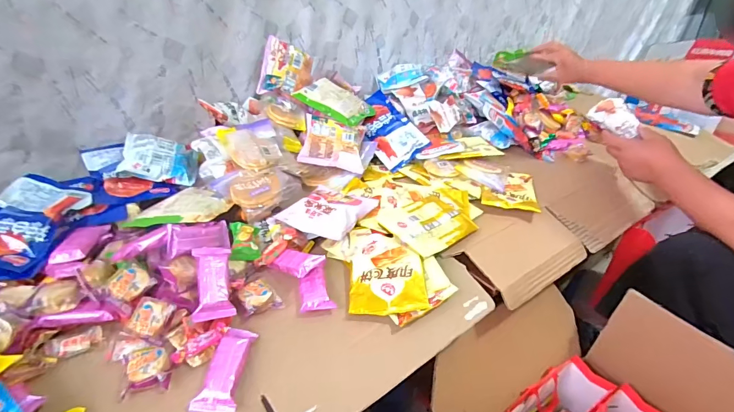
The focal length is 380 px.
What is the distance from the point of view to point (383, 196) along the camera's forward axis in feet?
2.144

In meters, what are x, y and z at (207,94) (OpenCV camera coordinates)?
(-0.316, -0.221, 0.753)

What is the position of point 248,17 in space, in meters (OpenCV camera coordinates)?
(-0.226, -0.361, 0.726)

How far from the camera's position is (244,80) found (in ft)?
2.571

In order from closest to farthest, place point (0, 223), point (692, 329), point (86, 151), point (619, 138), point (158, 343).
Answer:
point (158, 343)
point (0, 223)
point (692, 329)
point (86, 151)
point (619, 138)

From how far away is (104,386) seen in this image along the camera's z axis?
40.6 centimetres

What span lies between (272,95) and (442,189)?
38.3cm

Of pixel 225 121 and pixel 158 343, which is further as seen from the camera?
pixel 225 121

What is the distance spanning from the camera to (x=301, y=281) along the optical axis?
20.64 inches

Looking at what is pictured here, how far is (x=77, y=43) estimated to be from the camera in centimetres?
58.3

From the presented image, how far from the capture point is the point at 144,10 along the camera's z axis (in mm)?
613

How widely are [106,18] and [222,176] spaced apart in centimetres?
29.6

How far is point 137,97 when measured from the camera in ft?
2.228

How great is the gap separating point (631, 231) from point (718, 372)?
1.058 ft

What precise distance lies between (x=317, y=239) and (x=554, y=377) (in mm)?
476

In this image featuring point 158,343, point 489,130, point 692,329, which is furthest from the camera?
point 489,130

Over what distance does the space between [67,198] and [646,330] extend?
0.939 meters

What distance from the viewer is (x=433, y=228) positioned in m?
0.602

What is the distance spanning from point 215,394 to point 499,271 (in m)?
0.426

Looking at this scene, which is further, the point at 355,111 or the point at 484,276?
the point at 355,111

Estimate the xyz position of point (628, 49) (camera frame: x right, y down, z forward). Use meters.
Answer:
(1.203, -0.720, 1.750)

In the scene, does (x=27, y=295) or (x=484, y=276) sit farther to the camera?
(x=484, y=276)

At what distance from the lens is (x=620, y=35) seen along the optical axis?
5.397ft
